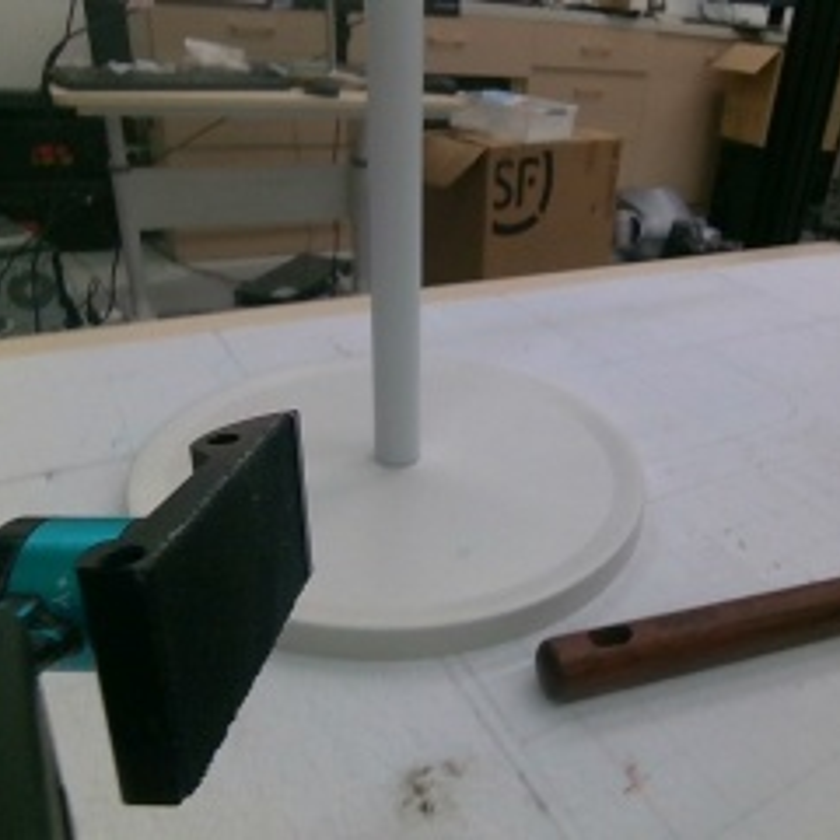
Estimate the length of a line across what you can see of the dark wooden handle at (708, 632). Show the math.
True size ≈ 1.7 cm
Opposite edges: (703, 608), (716, 662)
Size in pixels = √((716 - 703)² + (662 - 608)²) = 56 px
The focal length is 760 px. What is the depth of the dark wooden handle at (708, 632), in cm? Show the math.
Distance from the camera = focal length × true size / size in pixels = 760 × 1.7 / 56 = 23.1 cm
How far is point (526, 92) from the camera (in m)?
2.828
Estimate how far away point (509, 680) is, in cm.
23.6
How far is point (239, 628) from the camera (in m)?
0.078
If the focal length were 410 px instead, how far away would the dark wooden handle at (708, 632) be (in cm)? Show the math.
Distance from the camera = focal length × true size / size in pixels = 410 × 1.7 / 56 = 12.4 cm
